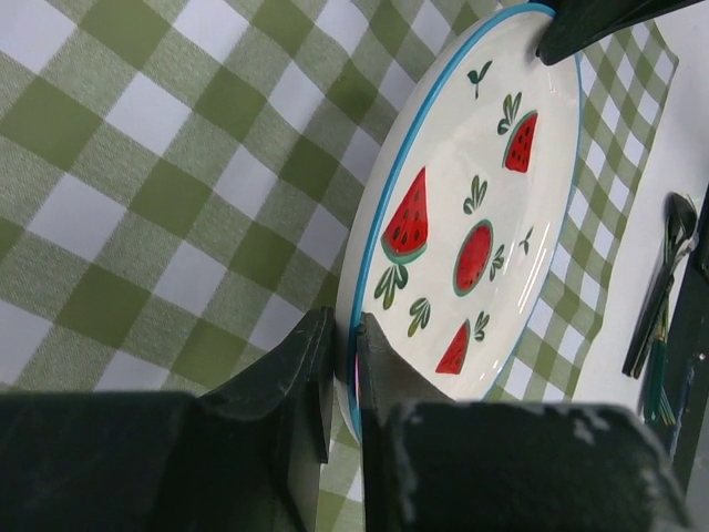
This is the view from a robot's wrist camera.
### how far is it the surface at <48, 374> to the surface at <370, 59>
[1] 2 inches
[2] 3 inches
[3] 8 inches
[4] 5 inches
3

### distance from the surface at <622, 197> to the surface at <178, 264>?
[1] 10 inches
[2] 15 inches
2

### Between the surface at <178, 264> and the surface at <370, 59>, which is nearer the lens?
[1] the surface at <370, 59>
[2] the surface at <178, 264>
2

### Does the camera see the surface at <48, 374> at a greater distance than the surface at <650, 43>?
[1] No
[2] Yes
1

